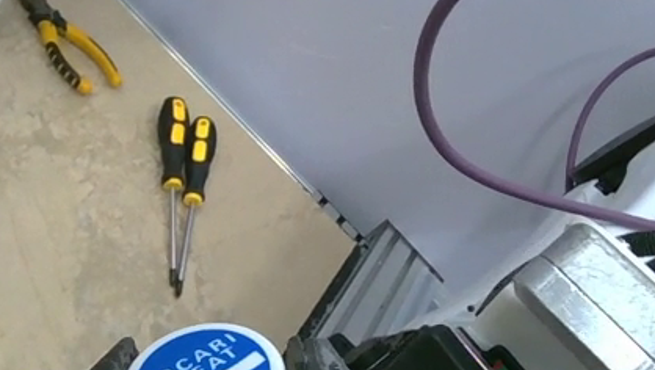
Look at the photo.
Point column 108, row 129 is it farther from camera than point column 508, row 366? Return a boolean.
true

How much distance lies between point column 27, row 87 and point column 35, row 198, point to point (centimetres)? Tell me briefly.
Straight line: 11.9 cm.

Please tell me the depth of point column 35, row 198 as seen from the camera. Report lengths in centimetres. Tell me briefly.
52.4 cm from the camera.

In the actual world, point column 400, row 32 is how far from point column 304, row 322 (centimetres)? Tell me briefly.
It comes to 30.4 cm.

camera to point column 553, row 71 distance pls
Report lengths in centimetres. Tell me briefly.
Estimated at 65.6 cm.

Camera-to-point column 27, row 87 range (centimetres)? Tell me briefly.
Roughly 58.3 cm from the viewpoint.

Along the viewing direction, how far away is point column 400, row 32 (centimetres)? Tell me briefly.
Roughly 69.8 cm.

Tell me the distance from the viewpoint to point column 304, row 322. Report lengths in centimetres. Tell me briefly.
It's 63.9 cm away.

